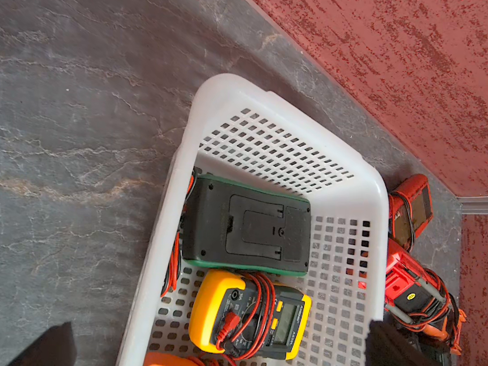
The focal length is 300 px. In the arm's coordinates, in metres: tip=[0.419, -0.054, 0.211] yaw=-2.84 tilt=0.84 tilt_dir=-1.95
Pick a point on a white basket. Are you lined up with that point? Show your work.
White basket: at (158, 272)
Where the gripper would land if lowered straight down: (83, 263)
Offset right in the image ≈ 0.020 m
Offset up in the image ≈ 0.005 m (measured parallel to the ground, though from here the point appears below the landing spot)
Image right, in the arm's axes = (cos(yaw), sin(yaw)) = (cos(-2.84), sin(-2.84)) = (-0.955, -0.297)
Image up, in the arm's axes = (-sin(yaw), cos(yaw)) = (0.297, -0.955)
Move = offset right × image right + offset up × image up = 0.020 × (-0.955, -0.297) + 0.005 × (0.297, -0.955) = (-0.018, -0.011) m
Goal = tip + move = (0.419, -0.054) + (-0.018, -0.011) = (0.401, -0.065) m
Length of the move = √((-0.018)² + (-0.011)²) = 0.021 m
Lined up (within 0.02 m)? 0.021 ≥ 0.02, so no
